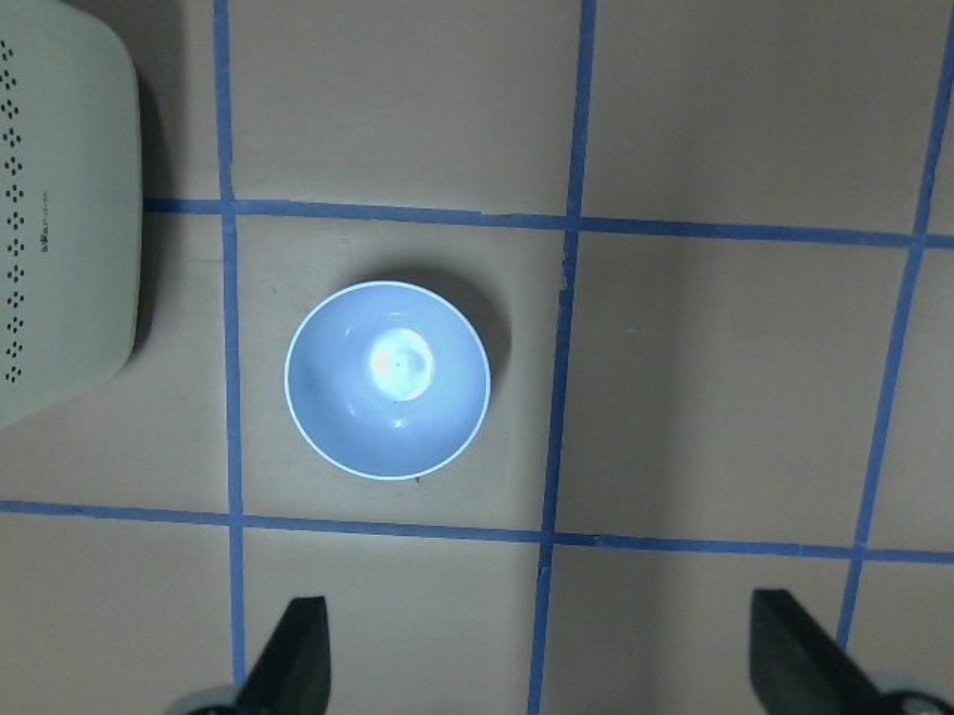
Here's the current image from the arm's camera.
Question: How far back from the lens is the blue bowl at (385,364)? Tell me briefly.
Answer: The distance between the lens and the blue bowl at (385,364) is 491 millimetres.

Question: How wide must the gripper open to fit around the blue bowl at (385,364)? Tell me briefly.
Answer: The blue bowl at (385,364) is approximately 134 millimetres in width.

